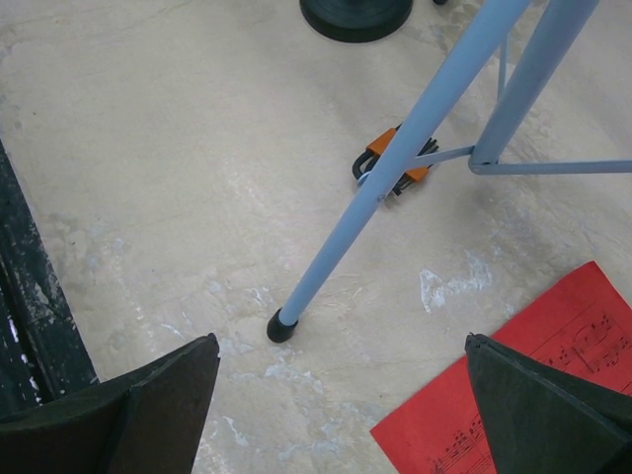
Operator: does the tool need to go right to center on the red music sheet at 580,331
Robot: yep
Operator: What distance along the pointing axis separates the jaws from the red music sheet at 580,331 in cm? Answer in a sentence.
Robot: Depth-wise, along the approach, the red music sheet at 580,331 lies in front of the fingers by 10.3 centimetres.
